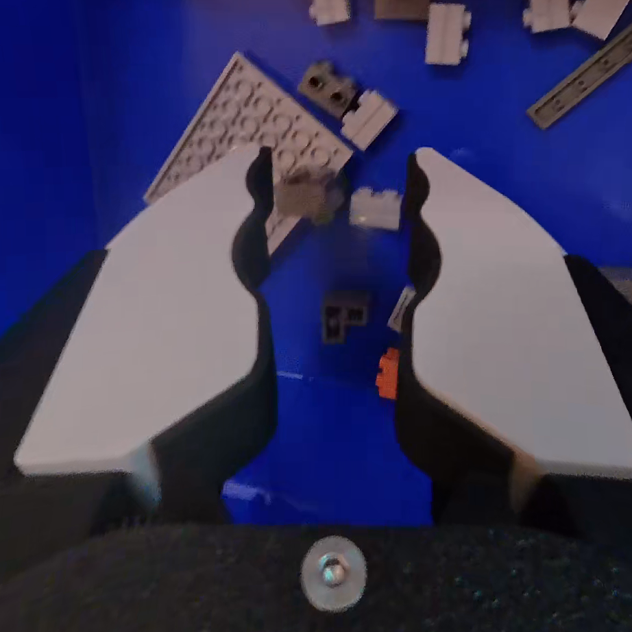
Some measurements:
1. please estimate depth for the spot at pixel column 225, row 81
Use cm. Tell me briefly.
Maybe 16.7 cm.
2. How far off is the spot at pixel column 419, row 225 from whoever took this picture (cm)? Tell me briefly.
About 10.0 cm from the camera.
3. Which one is farther, camera-wise: the spot at pixel column 310, row 507 or the spot at pixel column 42, row 454? Tell me briefly.
Farther: the spot at pixel column 310, row 507
4. Estimate the distance from the camera to the small light grey brick at column 375, row 208. Use cm. Tell me briefly.
Roughly 17.2 cm.
5. The spot at pixel column 104, row 175 closer than the spot at pixel column 38, row 32?
no
6. If I'm looking through this camera, how far away is the spot at pixel column 127, row 460 (cm)? Tell me briefly.
Maybe 6.8 cm.
